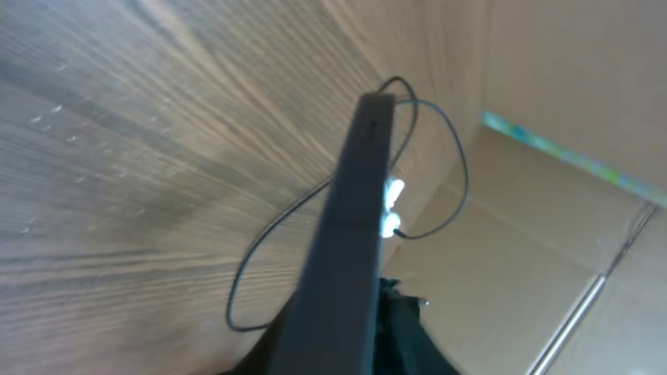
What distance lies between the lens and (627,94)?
1.882ft

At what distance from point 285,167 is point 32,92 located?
22.5cm

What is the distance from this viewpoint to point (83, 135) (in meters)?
0.201

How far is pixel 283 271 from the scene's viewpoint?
50.3cm

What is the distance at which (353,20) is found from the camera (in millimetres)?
332

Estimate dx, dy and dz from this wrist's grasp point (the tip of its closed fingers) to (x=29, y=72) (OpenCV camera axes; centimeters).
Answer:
(-15.2, -9.2, 7.3)

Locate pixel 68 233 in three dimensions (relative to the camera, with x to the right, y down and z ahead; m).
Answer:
(-0.179, 0.031, 0.225)

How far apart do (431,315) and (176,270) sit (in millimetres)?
781

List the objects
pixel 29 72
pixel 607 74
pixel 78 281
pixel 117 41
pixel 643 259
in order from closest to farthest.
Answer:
pixel 29 72, pixel 117 41, pixel 78 281, pixel 607 74, pixel 643 259

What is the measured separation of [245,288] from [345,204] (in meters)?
0.400

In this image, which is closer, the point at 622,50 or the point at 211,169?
the point at 211,169

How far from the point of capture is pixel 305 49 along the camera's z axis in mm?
303

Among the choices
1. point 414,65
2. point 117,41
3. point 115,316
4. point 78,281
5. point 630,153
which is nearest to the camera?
point 117,41

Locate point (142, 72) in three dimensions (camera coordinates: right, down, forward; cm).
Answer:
(-11.9, -7.2, 20.8)

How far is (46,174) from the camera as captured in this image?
0.197m

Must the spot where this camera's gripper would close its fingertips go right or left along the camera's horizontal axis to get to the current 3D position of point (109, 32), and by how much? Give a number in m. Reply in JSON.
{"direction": "left", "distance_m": 0.123}

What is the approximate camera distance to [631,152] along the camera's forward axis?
2.336 feet

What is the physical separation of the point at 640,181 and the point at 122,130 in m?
1.035

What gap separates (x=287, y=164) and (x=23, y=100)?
227 millimetres

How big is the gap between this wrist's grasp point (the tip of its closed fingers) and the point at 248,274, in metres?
0.360

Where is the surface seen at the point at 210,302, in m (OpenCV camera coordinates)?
(-0.147, 0.135, 0.397)

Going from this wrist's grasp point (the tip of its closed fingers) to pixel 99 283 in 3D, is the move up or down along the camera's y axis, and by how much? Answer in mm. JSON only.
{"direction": "down", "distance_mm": 42}

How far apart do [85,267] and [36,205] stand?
0.220ft

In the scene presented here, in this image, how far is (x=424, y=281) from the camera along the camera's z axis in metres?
0.953

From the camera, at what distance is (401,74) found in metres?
0.461

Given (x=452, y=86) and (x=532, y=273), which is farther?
(x=532, y=273)

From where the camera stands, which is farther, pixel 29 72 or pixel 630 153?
pixel 630 153
